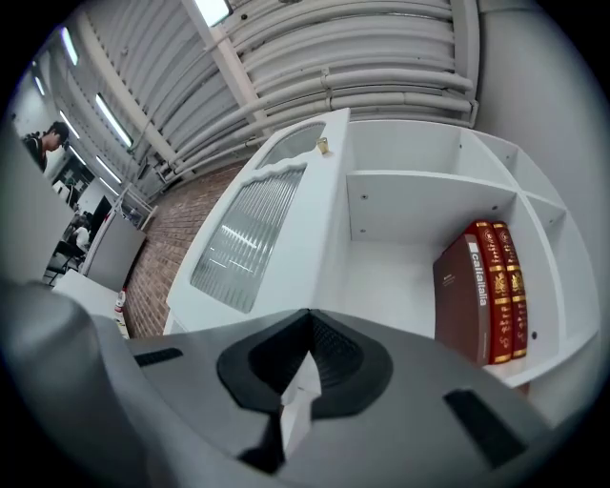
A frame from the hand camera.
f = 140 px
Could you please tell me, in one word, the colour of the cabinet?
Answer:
White
Which lies at a shorter distance from the camera: the spot at pixel column 406, row 252 or the spot at pixel column 209, row 216? Return JSON.
Answer:
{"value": "spot at pixel column 209, row 216"}
Please identify which of the spot at pixel column 396, row 319 and the small brass knob at pixel column 323, row 145 is nearest the camera. Return JSON.
Answer:
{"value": "small brass knob at pixel column 323, row 145"}
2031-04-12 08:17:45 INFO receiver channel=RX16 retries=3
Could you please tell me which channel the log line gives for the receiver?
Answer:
Channel RX16
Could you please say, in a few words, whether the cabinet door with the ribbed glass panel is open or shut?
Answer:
It is open.
How far is the door at pixel column 252, row 233 from where the picture was taken (mm)? Return JSON.
Answer:
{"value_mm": 222}
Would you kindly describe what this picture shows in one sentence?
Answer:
A fisheye view from a gripper shows a white cabinet with an open glass-panelled door and a few books on its shelf, in a room with pipes along the ceiling and people in the background.
Which sits in front relative to the camera, the spot at pixel column 255, row 136 or the spot at pixel column 416, row 156? Return JSON.
Answer:
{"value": "spot at pixel column 416, row 156"}
